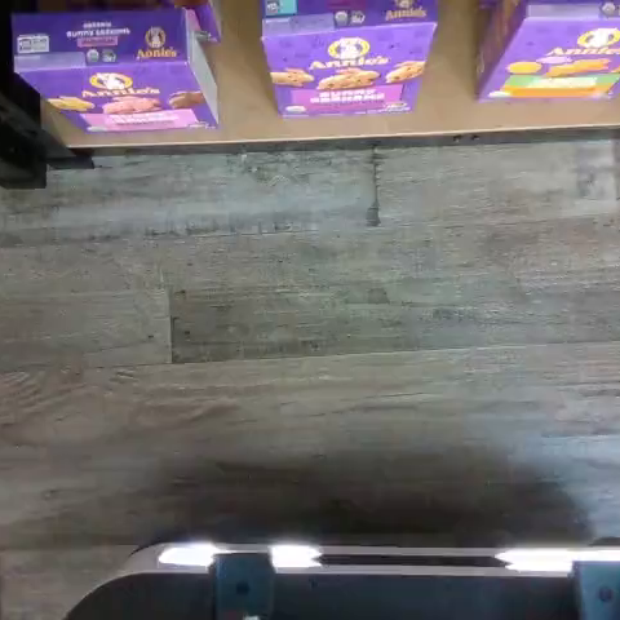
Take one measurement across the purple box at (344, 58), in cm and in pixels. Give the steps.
Physical span ≈ 13.7 cm
Opposite edges: (268, 58), (426, 58)
Apparent span = 426 - 268 = 158 px
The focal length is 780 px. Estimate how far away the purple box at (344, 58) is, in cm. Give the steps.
Depth = focal length × physical span / apparent span = 780 × 13.7 / 158 = 67.6 cm
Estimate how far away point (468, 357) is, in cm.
85.8
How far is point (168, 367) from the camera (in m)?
0.871
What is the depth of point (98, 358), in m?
0.875
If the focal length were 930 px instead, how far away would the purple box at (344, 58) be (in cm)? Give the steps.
Depth = focal length × physical span / apparent span = 930 × 13.7 / 158 = 80.6 cm
